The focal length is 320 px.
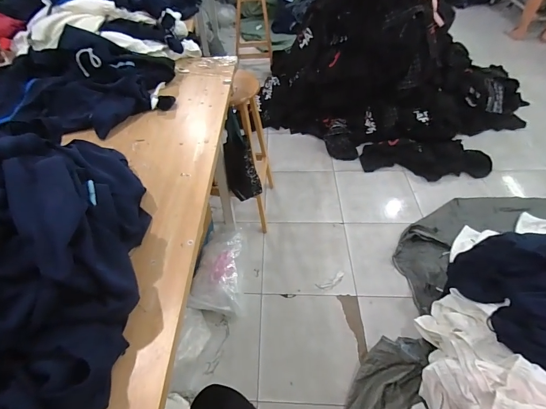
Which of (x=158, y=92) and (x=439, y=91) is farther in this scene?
(x=439, y=91)

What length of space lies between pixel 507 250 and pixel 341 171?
2.969 ft

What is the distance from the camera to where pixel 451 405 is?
105.9 centimetres

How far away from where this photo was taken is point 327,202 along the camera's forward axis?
1735 millimetres

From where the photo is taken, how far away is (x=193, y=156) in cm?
78.2

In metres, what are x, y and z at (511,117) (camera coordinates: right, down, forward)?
(1.506, -0.552, 2.140)

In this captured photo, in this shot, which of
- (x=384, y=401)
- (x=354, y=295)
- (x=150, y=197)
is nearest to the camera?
(x=150, y=197)

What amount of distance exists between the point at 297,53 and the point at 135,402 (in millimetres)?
2186

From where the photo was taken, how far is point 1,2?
4.969 feet

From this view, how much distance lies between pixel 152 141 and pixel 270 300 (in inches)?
33.38

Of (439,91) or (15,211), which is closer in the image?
(15,211)

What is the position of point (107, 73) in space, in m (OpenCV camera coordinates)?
(-0.489, -0.387, 0.916)

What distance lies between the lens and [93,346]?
406mm

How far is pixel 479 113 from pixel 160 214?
2220 mm

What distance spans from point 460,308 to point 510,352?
189 mm

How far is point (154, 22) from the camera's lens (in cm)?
107.2

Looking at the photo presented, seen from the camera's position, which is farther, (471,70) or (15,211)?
(471,70)

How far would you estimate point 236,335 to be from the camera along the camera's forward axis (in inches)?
49.89

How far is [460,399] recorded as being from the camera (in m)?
1.006

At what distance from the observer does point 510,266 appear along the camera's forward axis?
106.4 cm

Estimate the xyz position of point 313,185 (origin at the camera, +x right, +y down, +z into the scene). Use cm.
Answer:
(21.8, -10.7, 177.9)

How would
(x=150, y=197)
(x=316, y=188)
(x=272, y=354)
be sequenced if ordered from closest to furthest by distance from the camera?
(x=150, y=197)
(x=272, y=354)
(x=316, y=188)

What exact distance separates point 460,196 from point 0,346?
76.53 inches
